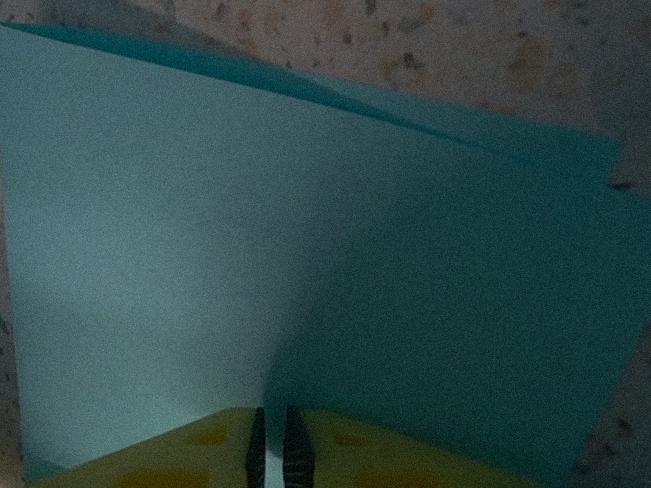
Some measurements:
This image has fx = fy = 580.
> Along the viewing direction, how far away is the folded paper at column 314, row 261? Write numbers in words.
Eight centimetres.
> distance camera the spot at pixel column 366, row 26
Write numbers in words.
Seven centimetres.
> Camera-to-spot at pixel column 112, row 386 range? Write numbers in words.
Eleven centimetres.
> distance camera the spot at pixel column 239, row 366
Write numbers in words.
Nine centimetres.
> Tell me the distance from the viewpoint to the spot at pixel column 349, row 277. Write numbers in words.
Eight centimetres.
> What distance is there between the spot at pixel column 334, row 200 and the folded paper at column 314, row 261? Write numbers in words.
One centimetre.
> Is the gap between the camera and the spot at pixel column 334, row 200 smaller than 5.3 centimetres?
No.
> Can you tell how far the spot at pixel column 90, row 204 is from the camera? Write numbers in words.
Ten centimetres.
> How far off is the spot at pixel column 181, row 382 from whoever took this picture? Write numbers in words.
Ten centimetres.
